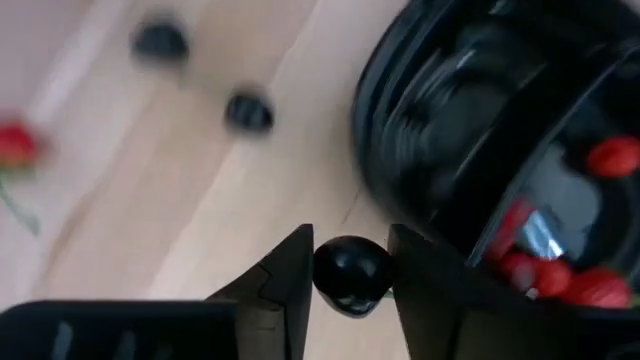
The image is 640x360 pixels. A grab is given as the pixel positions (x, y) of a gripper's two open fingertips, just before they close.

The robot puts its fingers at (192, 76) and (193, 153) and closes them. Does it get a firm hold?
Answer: No

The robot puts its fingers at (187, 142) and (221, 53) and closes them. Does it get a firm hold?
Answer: No

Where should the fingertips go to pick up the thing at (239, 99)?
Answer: [[251, 78], [251, 154]]

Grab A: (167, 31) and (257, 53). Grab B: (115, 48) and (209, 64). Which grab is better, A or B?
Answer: B

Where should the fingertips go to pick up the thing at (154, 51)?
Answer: [[162, 10], [165, 84]]

